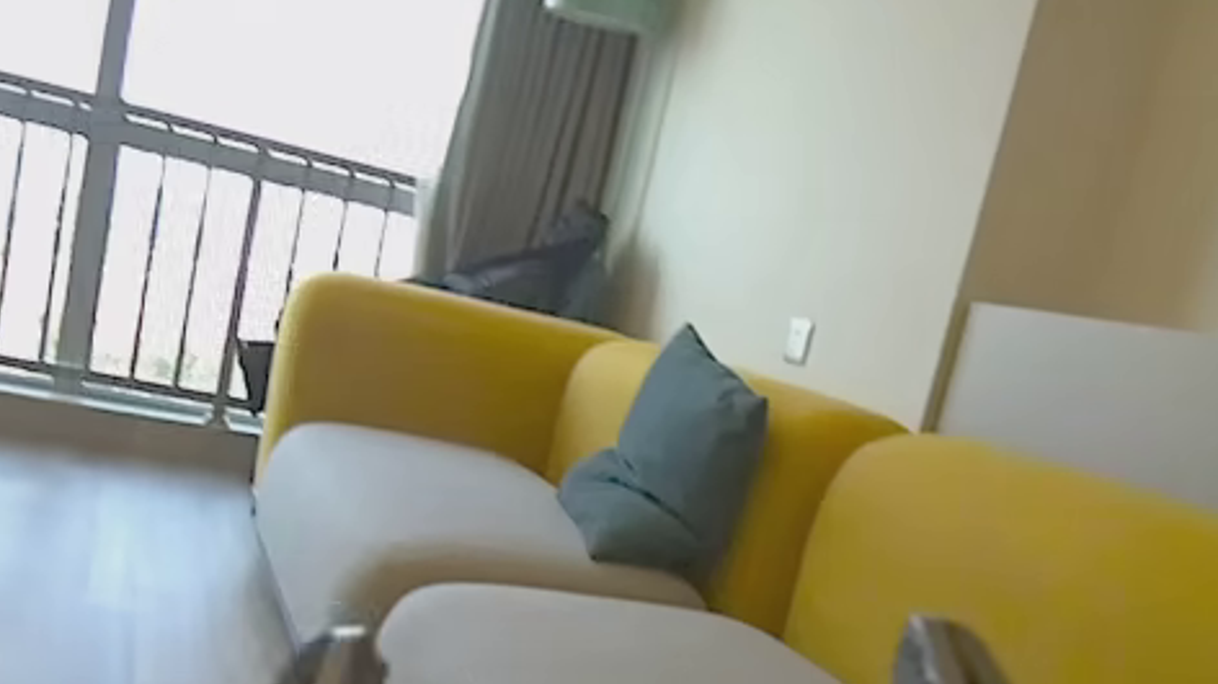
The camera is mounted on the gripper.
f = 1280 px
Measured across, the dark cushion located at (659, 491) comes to 1 foot.
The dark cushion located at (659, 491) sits 6 feet from the camera.
